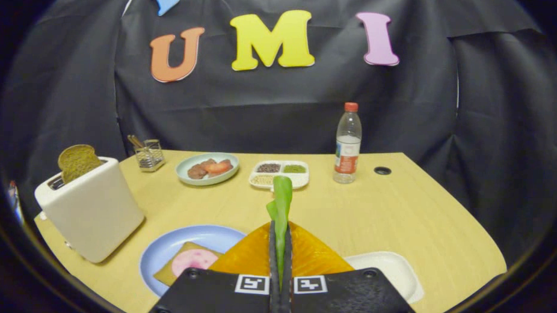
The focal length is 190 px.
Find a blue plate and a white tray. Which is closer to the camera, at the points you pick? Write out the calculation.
Blue plate: pixel (214, 237), depth ≈ 28.0 cm
White tray: pixel (299, 178), depth ≈ 51.7 cm
Comparison: 28.0 < 51.7
Answer: blue plate
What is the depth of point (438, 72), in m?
0.65
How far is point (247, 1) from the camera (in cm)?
66.5
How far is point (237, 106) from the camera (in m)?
0.81
